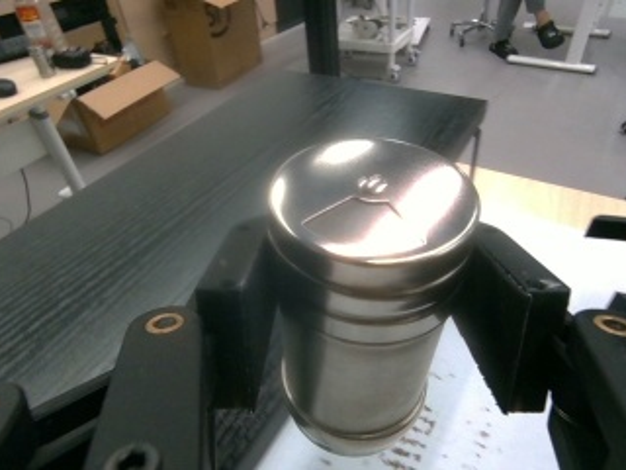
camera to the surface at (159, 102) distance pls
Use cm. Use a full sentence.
The surface at (159, 102) appears at a camera distance of 235.6 centimetres.

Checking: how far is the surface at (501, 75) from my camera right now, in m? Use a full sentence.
Measured from the camera, the surface at (501, 75) is 2.519 metres away.

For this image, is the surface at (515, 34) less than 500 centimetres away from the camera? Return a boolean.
true

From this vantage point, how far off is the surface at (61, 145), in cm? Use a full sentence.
The surface at (61, 145) is at a depth of 156.6 centimetres.

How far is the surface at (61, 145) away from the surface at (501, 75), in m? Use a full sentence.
The surface at (61, 145) and the surface at (501, 75) are 2.351 metres apart.

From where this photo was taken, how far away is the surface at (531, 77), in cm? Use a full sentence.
The distance from the camera to the surface at (531, 77) is 247.2 centimetres.

